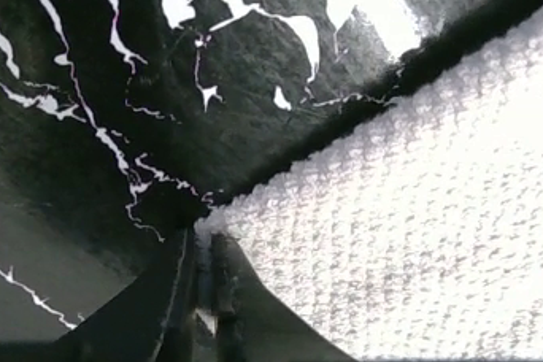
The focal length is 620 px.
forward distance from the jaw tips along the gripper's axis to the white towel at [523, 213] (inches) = 0.4
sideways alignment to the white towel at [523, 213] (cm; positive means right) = +8.0
